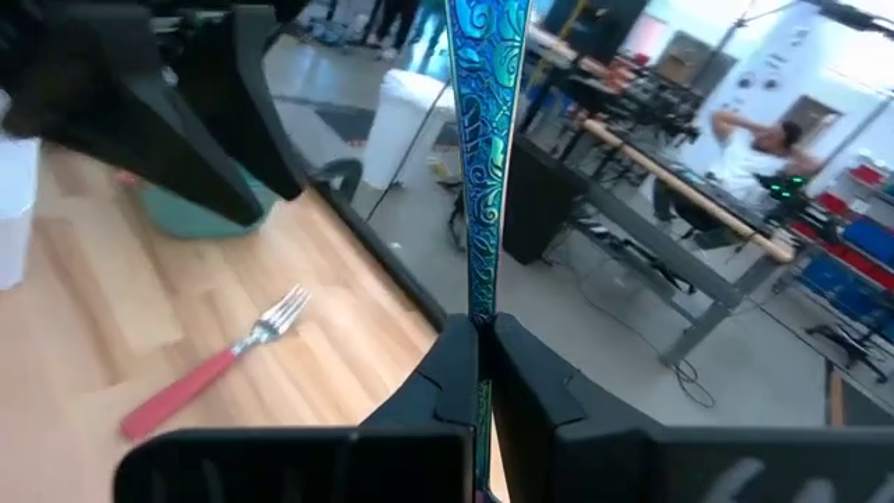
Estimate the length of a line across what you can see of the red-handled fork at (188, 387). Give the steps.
Physical size ≈ 21.0 cm
Edges: (123, 437), (309, 296)
Apparent size = √((309 - 123)² + (437 - 296)²) = 233 px
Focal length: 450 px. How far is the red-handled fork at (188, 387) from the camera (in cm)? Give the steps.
Distance from the camera = focal length × physical size / apparent size = 450 × 21.0 / 233 = 40.6 cm
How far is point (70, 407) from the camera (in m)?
0.31
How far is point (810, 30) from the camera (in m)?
3.31
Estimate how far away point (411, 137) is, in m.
2.37
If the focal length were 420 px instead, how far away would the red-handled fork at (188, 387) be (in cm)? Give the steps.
Distance from the camera = focal length × physical size / apparent size = 420 × 21.0 / 233 = 37.9 cm
